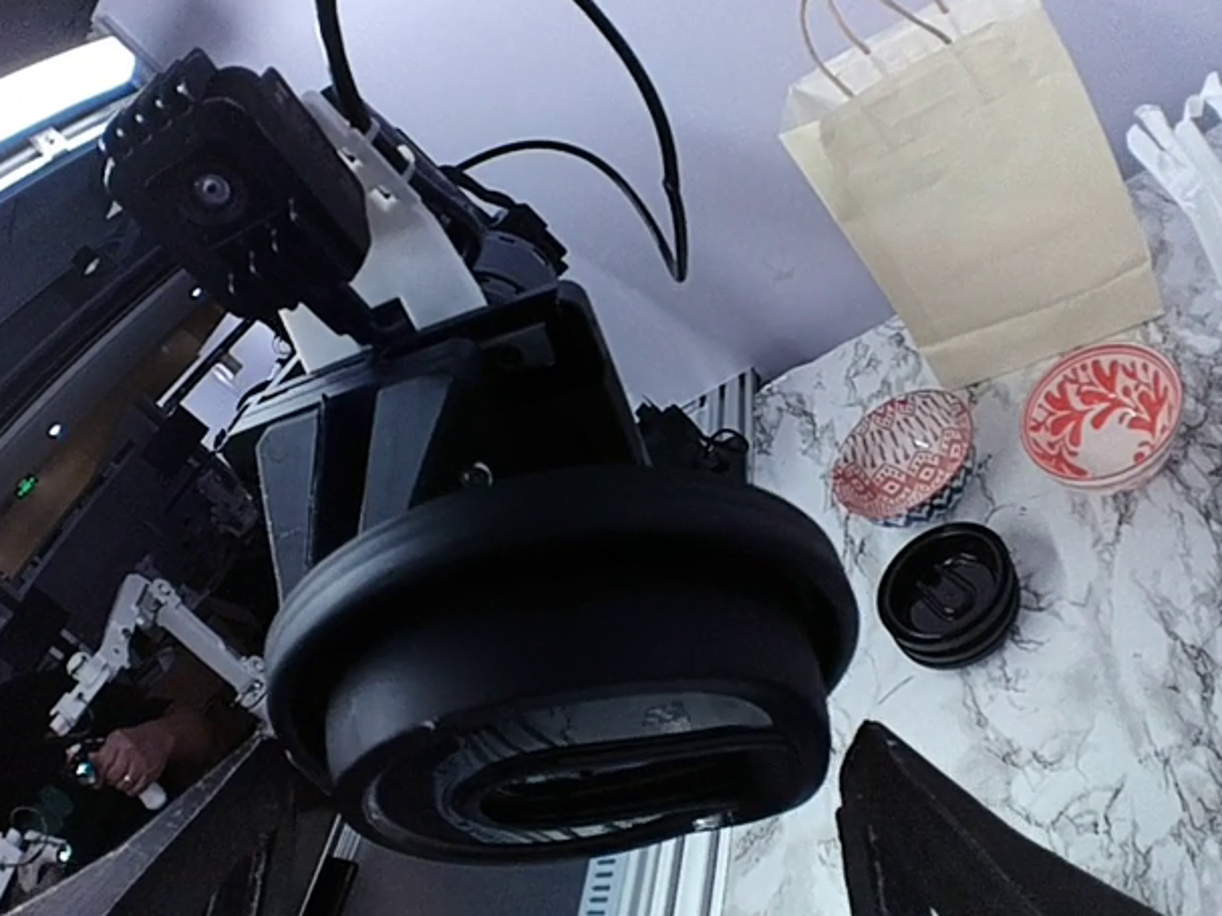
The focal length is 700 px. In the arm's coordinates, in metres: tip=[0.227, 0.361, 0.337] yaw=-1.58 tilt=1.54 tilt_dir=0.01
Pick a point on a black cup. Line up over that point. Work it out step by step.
Black cup: at (951, 588)
Going straight down, the gripper lands at: (569, 780)
Gap right in the picture ≈ 0.070 m
Gap up in the picture ≈ 0.228 m
Picture right, in the arm's axes = (cos(yaw), sin(yaw)) = (cos(-1.58), sin(-1.58)) = (-0.009, -1.000)
Picture up, in the arm's axes = (-sin(yaw), cos(yaw)) = (1.000, -0.009)
Move = gap right × picture right + gap up × picture up = 0.070 × (-0.009, -1.000) + 0.228 × (1.000, -0.009) = (0.227, -0.072) m
Target = tip + move = (0.227, 0.361) + (0.227, -0.072) = (0.454, 0.289) m
Length of the move = √(0.227² + (-0.072)²) = 0.238 m
Already lined up (within 0.02 m)? 0.238 ≥ 0.02, so no
